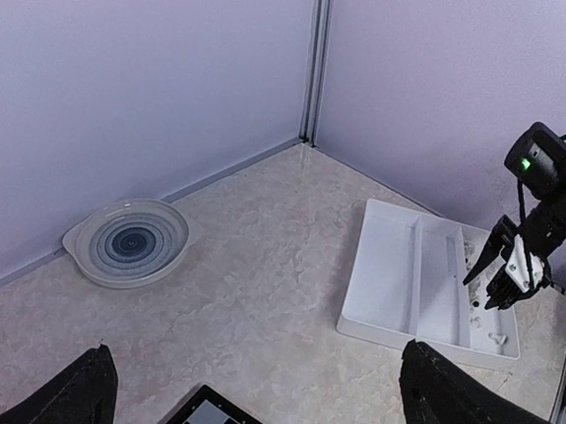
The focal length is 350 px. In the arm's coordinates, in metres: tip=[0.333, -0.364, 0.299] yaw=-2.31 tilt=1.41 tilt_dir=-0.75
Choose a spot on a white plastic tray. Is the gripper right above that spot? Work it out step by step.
White plastic tray: at (407, 294)
Where the gripper would land: below the image
Gap right in the image ≈ 0.239 m
Gap up in the image ≈ 0.245 m
Image right, in the arm's axes = (cos(yaw), sin(yaw)) = (cos(-2.31), sin(-2.31)) = (-0.674, -0.739)
Image up, in the arm's axes = (-sin(yaw), cos(yaw)) = (0.739, -0.674)
Move = gap right × image right + gap up × image up = 0.239 × (-0.674, -0.739) + 0.245 × (0.739, -0.674) = (0.020, -0.342) m
Goal = tip + move = (0.333, -0.364) + (0.020, -0.342) = (0.353, -0.706) m
Distance to move = √(0.020² + (-0.342)²) = 0.343 m
Lined up (within 0.02 m)? 0.343 ≥ 0.02, so no
